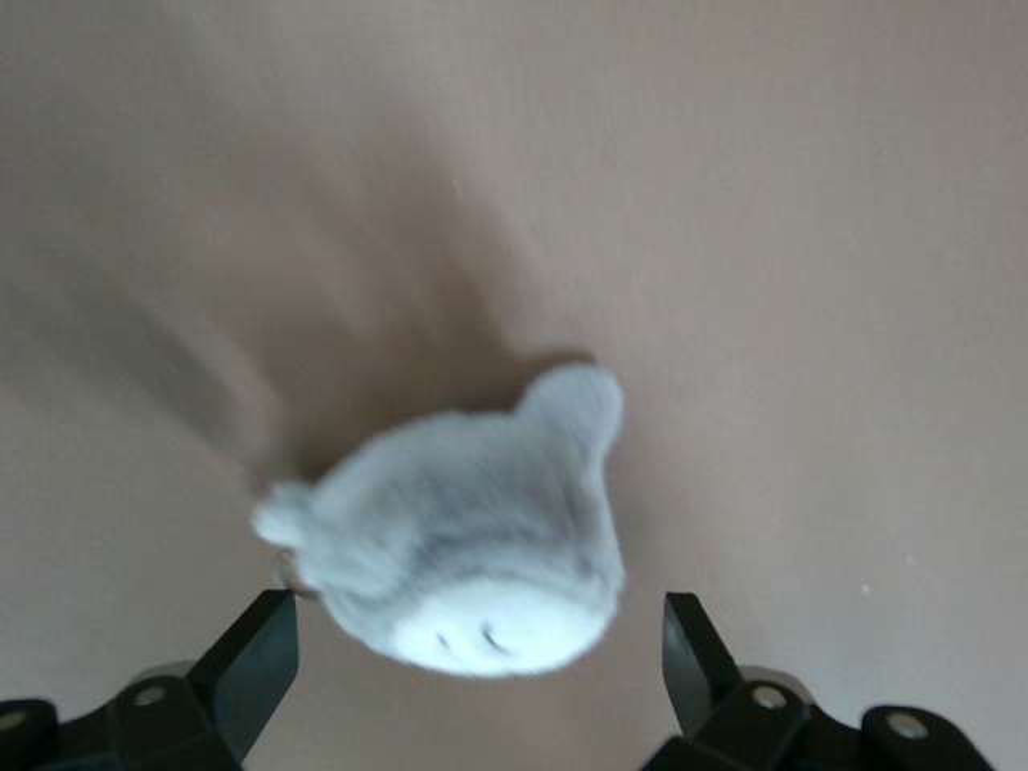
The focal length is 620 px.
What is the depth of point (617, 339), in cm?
20.7
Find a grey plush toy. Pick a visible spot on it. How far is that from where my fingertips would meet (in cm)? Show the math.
Where the fingertips would meet: at (480, 627), depth ≈ 16.4 cm
Grey plush toy: at (455, 545), depth ≈ 17.9 cm
Ahead = object depth − fingertip depth = 17.9 − 16.4 = 1.5 cm
Right of the fingertips ≈ -0.8 cm
Down from the fingertips ≈ -1.8 cm
Distance = √(ahead² + right² + down²) = √(1.5² + (-0.8)² + (-1.8)²) = 2.5 cm
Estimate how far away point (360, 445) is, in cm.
20.5
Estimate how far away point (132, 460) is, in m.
0.191
